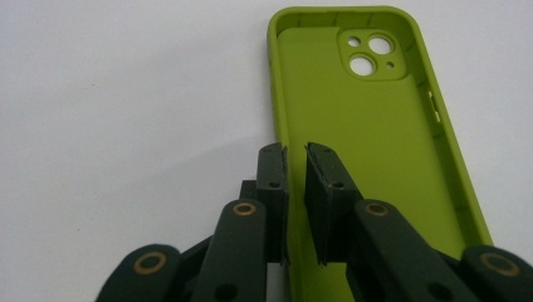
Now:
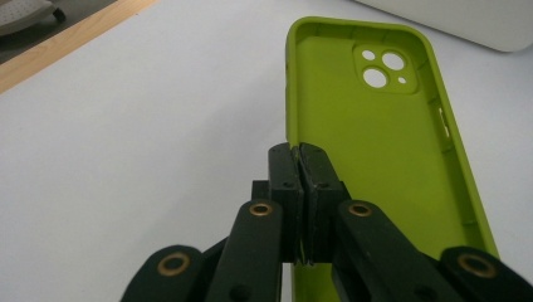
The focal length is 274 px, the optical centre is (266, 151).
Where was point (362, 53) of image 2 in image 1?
moved
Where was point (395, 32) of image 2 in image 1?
moved
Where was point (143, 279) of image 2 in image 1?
on the gripper
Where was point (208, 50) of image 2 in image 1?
out of view
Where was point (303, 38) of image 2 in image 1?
moved
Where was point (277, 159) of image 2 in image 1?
on the gripper
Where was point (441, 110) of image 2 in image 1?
moved
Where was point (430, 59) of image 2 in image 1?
moved
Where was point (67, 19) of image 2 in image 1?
out of view
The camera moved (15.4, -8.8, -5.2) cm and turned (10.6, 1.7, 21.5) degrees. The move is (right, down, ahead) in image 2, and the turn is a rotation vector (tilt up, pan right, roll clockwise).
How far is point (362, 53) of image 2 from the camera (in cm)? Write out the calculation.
Same point in image 1: it moved, so can't triangulate
Depth by eye ≈ 14.0 cm
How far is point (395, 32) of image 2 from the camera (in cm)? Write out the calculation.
Same point in image 1: it moved, so can't triangulate
Depth by eye ≈ 13.8 cm
